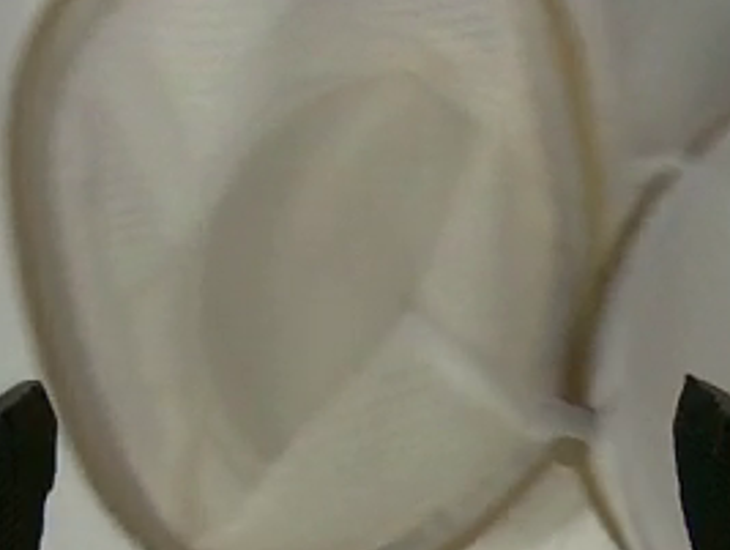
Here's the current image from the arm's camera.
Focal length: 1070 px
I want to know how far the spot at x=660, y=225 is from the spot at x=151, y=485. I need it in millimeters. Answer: I'd say 153 millimeters.
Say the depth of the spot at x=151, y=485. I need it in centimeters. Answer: Maybe 25.1 centimeters.
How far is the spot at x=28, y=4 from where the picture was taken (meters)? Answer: It's roughly 0.429 meters from the lens.
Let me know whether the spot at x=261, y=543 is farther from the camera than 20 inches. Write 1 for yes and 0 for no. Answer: 0
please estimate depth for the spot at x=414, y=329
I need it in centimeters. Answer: The depth is 24.0 centimeters.
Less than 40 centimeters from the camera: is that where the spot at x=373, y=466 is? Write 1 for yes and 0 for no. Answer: 1
